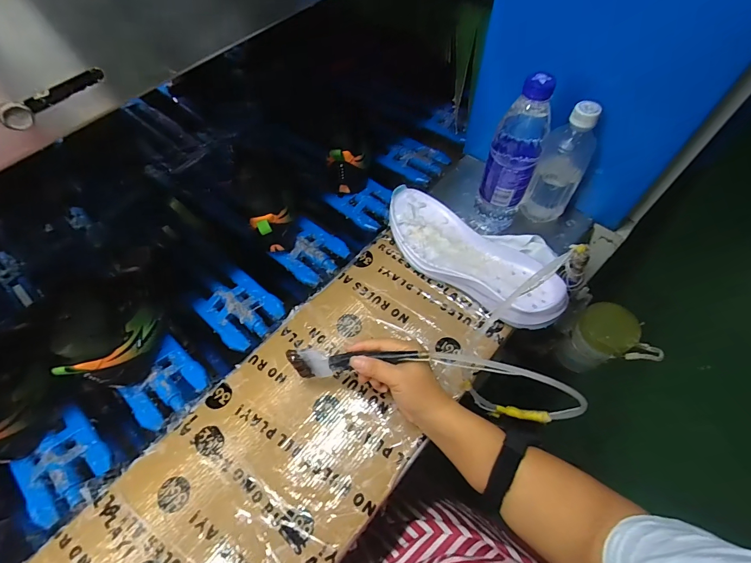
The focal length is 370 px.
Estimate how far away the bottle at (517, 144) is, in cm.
48.9
